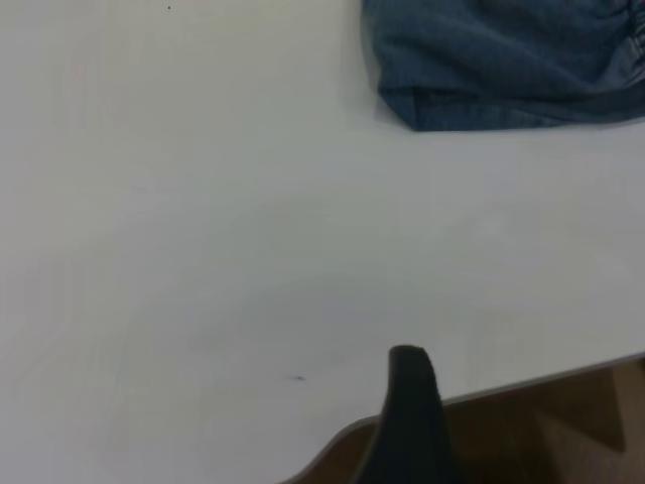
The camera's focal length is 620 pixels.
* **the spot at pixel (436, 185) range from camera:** 491 mm
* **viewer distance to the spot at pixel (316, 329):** 424 mm
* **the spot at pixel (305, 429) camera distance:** 386 mm
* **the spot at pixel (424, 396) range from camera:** 103 mm
